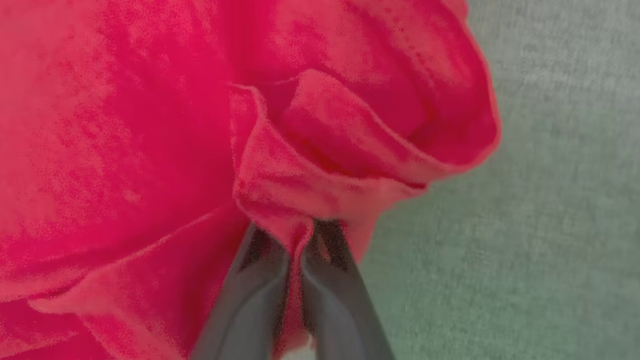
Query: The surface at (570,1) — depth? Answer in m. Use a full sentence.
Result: The surface at (570,1) appears at a camera distance of 0.116 m.
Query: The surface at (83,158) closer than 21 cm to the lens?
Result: yes
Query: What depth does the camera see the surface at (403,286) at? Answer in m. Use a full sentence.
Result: From where the picture was taken, the surface at (403,286) is about 0.122 m away.
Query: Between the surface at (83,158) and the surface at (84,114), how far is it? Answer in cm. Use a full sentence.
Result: The distance of the surface at (84,114) from the surface at (83,158) is about 1.3 cm.
